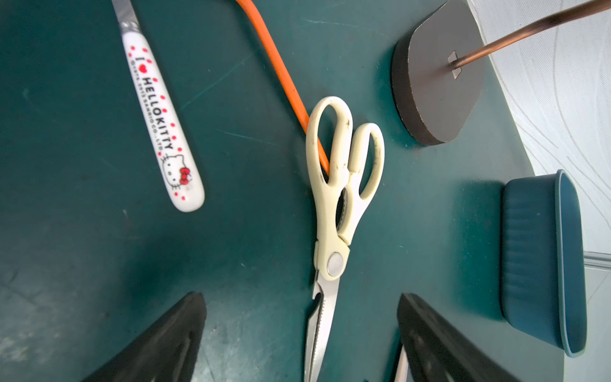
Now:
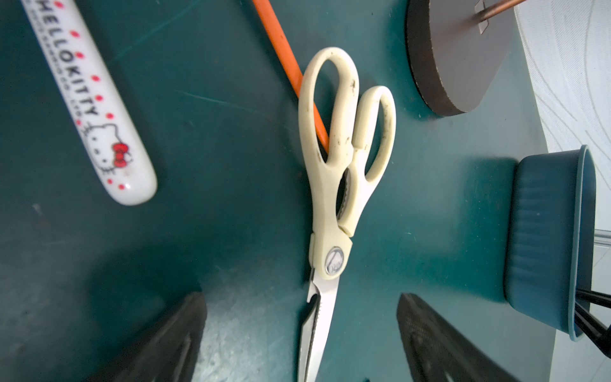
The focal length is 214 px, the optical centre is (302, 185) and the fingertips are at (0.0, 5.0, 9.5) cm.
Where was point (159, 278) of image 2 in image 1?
[200, 269]
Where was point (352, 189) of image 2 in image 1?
[349, 205]
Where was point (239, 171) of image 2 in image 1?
[260, 189]
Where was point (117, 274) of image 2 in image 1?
[172, 264]
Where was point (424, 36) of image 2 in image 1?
[405, 83]
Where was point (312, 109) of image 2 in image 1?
[316, 143]
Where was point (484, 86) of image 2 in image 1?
[460, 120]
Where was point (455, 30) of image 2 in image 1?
[432, 77]
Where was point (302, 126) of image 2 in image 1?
[309, 155]
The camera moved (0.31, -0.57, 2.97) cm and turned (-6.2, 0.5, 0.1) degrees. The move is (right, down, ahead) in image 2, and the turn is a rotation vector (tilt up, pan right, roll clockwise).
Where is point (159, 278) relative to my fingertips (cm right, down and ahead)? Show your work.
In image 1: (200, 269)
Lens distortion: small
Corrected for the turn = (200, 269) rotated by (6.2, -0.5, -0.1) degrees = (201, 244)
Shift in x = 201 - 159 = 42 px
Pixels from centre = 201 - 302 = -101 px
Depth = (focal length * move right - pixels from centre * move ahead) / shift = (214 * 0.31 - (-101) * 2.97) / 42 = (66.34 - (-299.97)) / 42 = 366.31 / 42 = 8.7 cm
Right of the camera: about -5.8 cm
Down from the camera: about 3.5 cm
Offset = (right, down, depth) - fingertips = (-5.8, 3.5, 8.7) - (0.0, 5.0, 9.5) = (-5.8, -1.5, -0.8) cm
Between the fingers? no
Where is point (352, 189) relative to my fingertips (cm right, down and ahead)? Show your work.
In image 1: (349, 205)
Lens distortion: small
Corrected for the turn = (349, 205) rotated by (6.2, -0.5, -0.1) degrees = (347, 182)
Shift in y = 182 - 189 = -7 px, too small to triangulate
Depth: about 13.0 cm
Right of the camera = (x - centre x) * depth / focal length = (352 - 302) * 13.0 / 214 = 3.0 cm
Down from the camera = (y - centre y) * depth / focal length = (189 - 185) * 13.0 / 214 = 0.2 cm
Offset = (right, down, depth) - fingertips = (3.0, 0.2, 13.0) - (0.0, 5.0, 9.5) = (3.0, -4.8, 3.5) cm
Between the fingers? no
